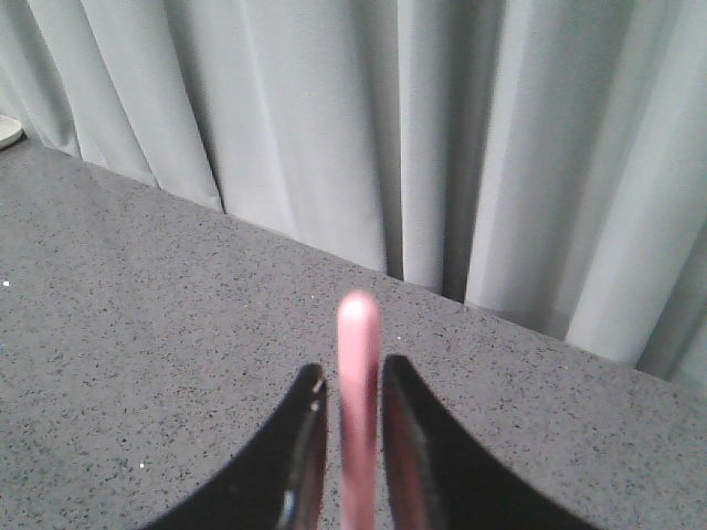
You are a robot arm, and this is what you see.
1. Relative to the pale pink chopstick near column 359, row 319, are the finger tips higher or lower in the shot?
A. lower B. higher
A
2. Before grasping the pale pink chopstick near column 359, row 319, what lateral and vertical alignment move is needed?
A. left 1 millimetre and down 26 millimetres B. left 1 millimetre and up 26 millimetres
B
